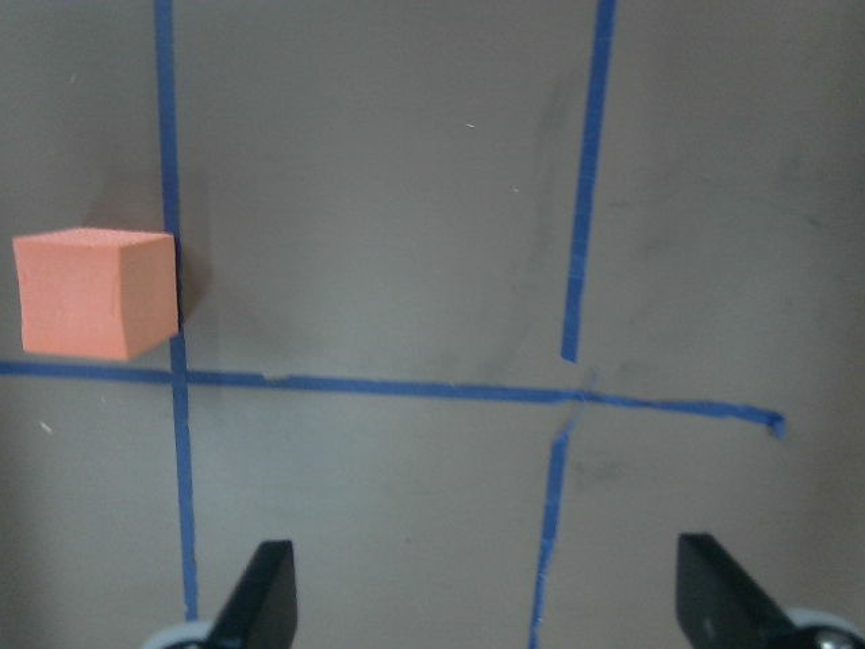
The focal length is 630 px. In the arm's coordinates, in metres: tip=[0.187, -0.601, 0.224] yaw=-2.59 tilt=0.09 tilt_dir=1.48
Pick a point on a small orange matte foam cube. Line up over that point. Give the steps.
Small orange matte foam cube: pixel (97, 287)
Where the gripper would land: (477, 355)
Offset right in the picture ~ -0.197 m
Offset up in the picture ~ 0.054 m
Picture right, in the arm's axes = (cos(yaw), sin(yaw)) = (cos(-2.59), sin(-2.59)) = (-0.852, -0.524)
Picture up, in the arm's axes = (-sin(yaw), cos(yaw)) = (0.524, -0.852)
Move = offset right * picture right + offset up * picture up = -0.197 * (-0.852, -0.524) + 0.054 * (0.524, -0.852) = (0.196, 0.057) m
Goal = tip + move = (0.187, -0.601) + (0.196, 0.057) = (0.383, -0.544) m
Length of the move = sqrt(0.196**2 + 0.057**2) = 0.204 m
Lined up already (within 0.02 m)? 0.204 >= 0.02, so no
